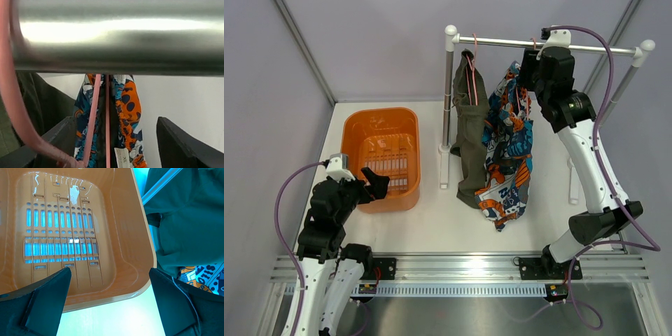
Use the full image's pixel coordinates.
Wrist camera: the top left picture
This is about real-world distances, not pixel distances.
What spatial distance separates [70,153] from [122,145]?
0.132m

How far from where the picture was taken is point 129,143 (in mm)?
248

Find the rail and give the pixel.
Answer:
(166, 32)

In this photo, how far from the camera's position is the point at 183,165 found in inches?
3.40

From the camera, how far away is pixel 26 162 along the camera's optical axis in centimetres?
7.8

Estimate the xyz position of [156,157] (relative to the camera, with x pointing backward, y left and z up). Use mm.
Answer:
(-542, -99, -165)

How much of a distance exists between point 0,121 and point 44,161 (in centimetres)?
21.2

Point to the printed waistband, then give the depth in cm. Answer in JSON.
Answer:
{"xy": [132, 144], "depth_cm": 24.7}

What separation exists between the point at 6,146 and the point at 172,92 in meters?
0.445

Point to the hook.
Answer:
(3, 63)

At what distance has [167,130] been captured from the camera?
0.114m

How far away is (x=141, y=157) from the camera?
241 mm

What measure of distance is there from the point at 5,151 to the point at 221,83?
535 millimetres

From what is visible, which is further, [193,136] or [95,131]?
[193,136]

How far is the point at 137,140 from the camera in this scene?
24.9cm

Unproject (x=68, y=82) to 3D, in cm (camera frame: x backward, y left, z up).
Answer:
(-65.9, 11.6, 0.4)

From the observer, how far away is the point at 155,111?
1.953ft

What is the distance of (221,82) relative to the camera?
0.619 meters
